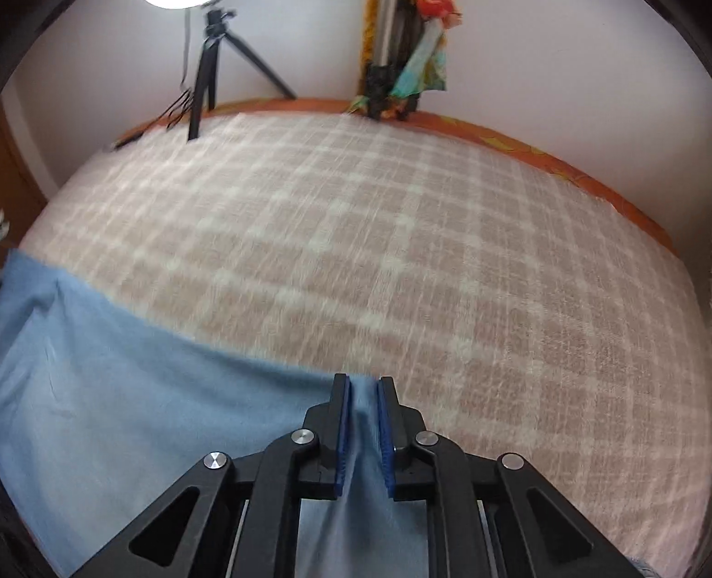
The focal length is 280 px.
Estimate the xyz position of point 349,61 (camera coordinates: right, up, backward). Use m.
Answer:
(-0.009, 0.302, -0.288)

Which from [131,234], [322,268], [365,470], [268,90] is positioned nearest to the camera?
[365,470]

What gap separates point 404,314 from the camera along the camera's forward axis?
0.168m

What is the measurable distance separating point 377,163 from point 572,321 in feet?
0.720

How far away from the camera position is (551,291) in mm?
178

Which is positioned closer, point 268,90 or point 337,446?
point 337,446

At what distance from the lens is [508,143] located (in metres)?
0.306

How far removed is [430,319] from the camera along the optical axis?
16.6 centimetres

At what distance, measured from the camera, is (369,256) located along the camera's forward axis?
19.2 cm

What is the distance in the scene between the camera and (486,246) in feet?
0.656

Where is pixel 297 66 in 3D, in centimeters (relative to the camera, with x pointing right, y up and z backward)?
(-8.3, 31.9, -30.9)

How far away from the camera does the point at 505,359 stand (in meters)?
0.151

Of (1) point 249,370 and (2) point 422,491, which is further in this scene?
(1) point 249,370

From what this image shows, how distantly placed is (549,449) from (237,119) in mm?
496

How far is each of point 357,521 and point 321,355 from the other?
3.60 inches

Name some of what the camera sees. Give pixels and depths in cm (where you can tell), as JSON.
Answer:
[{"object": "black tripod", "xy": [210, 60]}, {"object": "pants", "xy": [127, 381], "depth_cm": 12.3}, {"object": "blanket", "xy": [357, 221], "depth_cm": 21.1}]

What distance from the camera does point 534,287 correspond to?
180 millimetres

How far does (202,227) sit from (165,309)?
7.9cm
